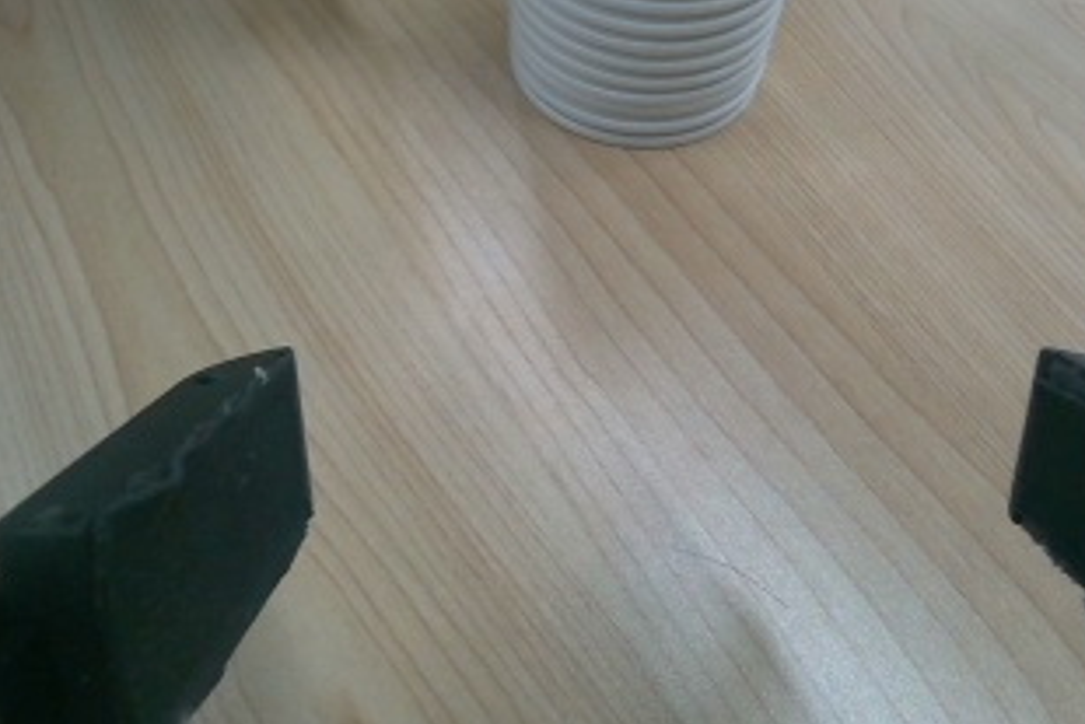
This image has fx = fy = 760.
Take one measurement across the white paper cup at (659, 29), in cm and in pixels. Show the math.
Actual size ≈ 6.7 cm
Edges: (512, 29), (775, 29)
Apparent size = 775 - 512 = 263 px
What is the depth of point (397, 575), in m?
0.148
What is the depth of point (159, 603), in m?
0.063
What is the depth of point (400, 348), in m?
0.172
